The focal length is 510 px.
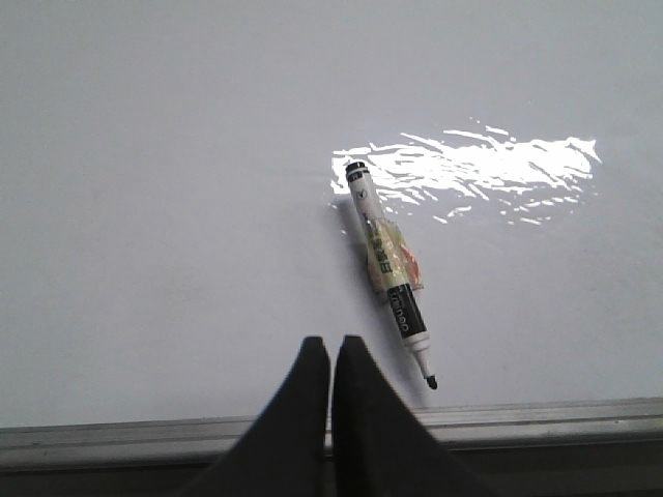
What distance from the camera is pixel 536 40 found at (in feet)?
1.287

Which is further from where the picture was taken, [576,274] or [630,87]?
[630,87]

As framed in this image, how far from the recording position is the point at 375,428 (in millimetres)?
77

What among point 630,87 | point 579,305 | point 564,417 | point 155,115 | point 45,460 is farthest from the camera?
point 630,87

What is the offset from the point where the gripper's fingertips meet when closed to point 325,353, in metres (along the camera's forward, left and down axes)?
(-0.015, 0.001, -0.008)

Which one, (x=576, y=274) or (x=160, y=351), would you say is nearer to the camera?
(x=160, y=351)

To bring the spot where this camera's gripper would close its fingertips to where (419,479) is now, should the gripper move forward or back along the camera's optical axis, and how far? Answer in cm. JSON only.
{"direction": "back", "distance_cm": 5.2}

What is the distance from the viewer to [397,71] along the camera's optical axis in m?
0.375

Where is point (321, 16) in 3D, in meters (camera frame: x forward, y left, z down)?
(0.392, 0.008, -0.162)

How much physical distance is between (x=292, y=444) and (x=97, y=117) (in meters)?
0.333

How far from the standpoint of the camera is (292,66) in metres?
0.373

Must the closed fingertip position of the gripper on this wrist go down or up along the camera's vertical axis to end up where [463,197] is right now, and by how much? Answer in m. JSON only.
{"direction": "up", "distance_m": 0.053}

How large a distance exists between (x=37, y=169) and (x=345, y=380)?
31.4 centimetres

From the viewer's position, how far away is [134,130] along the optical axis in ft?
1.136

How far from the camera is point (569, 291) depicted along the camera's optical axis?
317 mm

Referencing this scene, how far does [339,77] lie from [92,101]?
0.564ft

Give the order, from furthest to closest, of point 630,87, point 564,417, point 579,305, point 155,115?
1. point 630,87
2. point 155,115
3. point 579,305
4. point 564,417

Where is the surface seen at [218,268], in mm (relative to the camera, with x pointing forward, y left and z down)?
(311, 70, 25)

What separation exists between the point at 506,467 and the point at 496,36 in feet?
0.983

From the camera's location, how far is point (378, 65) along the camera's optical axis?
37.7 cm

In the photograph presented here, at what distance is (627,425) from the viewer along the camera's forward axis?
0.943ft

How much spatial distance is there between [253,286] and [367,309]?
70 millimetres

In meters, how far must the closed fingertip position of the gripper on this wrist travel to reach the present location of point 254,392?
0.183

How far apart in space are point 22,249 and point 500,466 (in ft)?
1.008

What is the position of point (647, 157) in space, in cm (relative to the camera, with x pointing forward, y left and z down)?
(35.7, -21.9, -4.8)

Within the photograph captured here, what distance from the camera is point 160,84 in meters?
0.362
